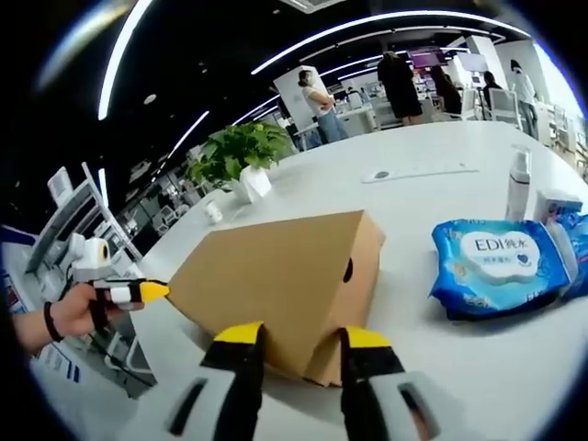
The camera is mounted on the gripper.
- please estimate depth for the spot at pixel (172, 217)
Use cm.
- roughly 452.1 centimeters
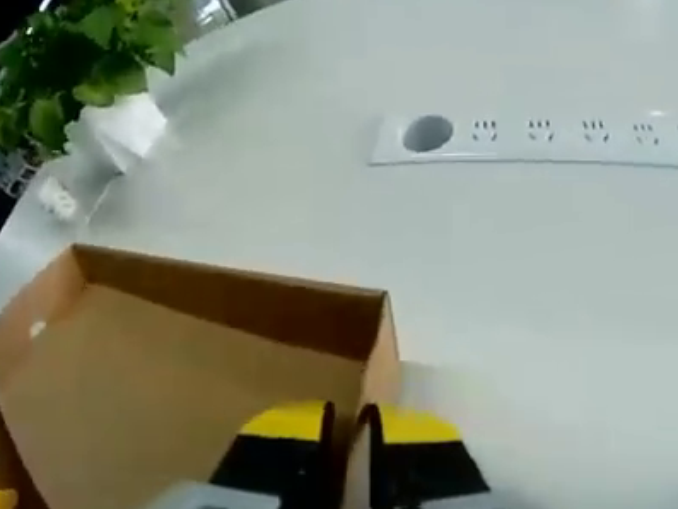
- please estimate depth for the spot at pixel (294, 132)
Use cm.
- roughly 33.5 centimeters
